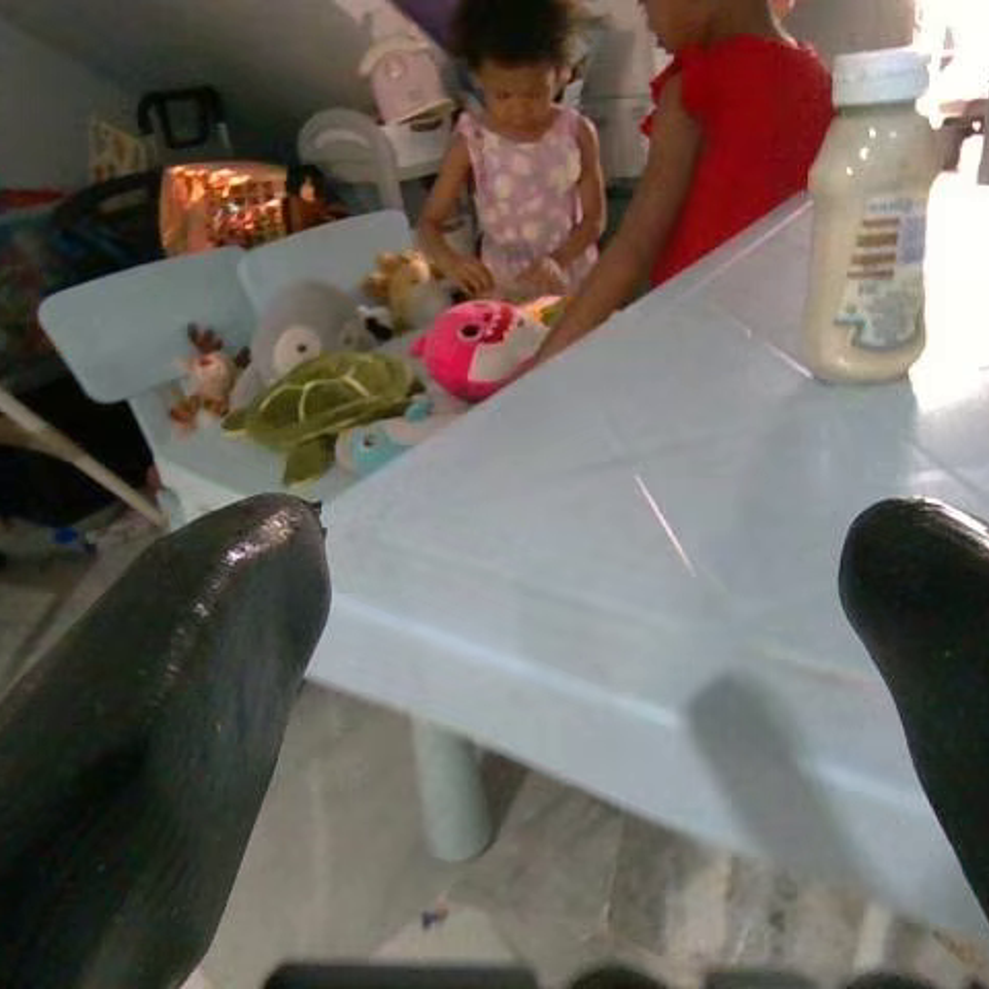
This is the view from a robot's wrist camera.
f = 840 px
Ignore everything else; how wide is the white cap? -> 21 mm
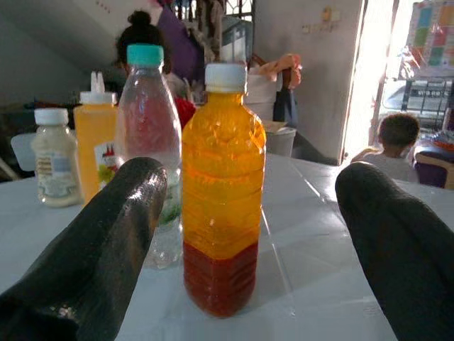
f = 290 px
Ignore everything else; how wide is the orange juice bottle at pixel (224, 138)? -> 57 mm
